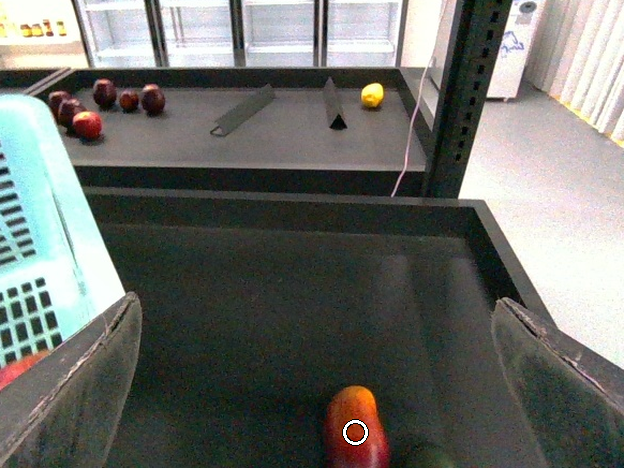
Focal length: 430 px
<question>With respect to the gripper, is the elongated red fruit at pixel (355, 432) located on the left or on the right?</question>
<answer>right</answer>
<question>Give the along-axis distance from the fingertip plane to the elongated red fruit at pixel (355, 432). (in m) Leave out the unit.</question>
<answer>0.198</answer>
